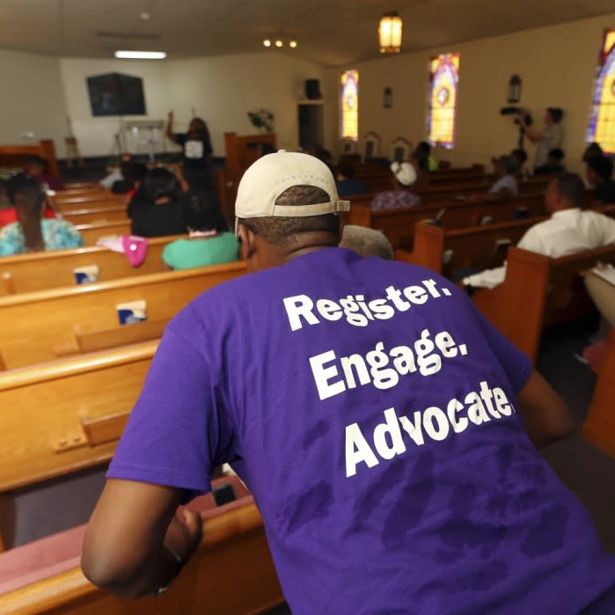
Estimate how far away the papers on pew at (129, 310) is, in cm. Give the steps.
Edges: (116, 311), (146, 311)
Actual span ≈ 14.5 cm
Span in the image = 146 - 116 = 30 px
Focal length ≈ 490 px
Depth = focal length × actual span / span in the image = 490 × 14.5 / 30 = 236.8 cm
